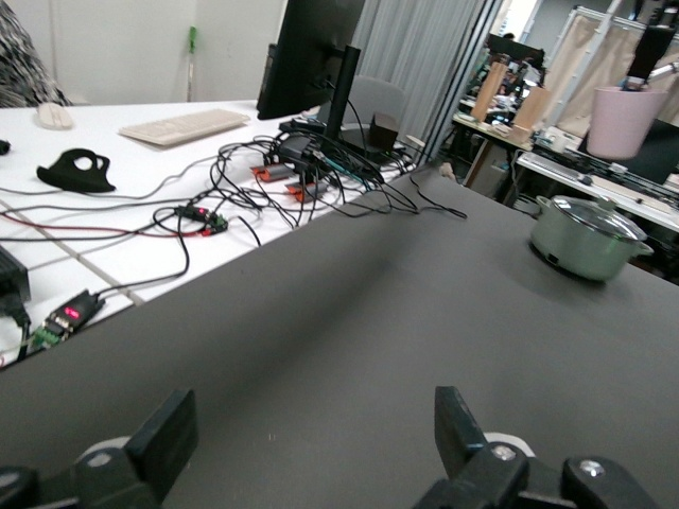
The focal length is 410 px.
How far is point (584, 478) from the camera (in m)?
0.092
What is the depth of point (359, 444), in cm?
46.1
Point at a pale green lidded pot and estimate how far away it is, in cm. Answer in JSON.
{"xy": [585, 234], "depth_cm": 100.0}
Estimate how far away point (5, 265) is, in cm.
45.6
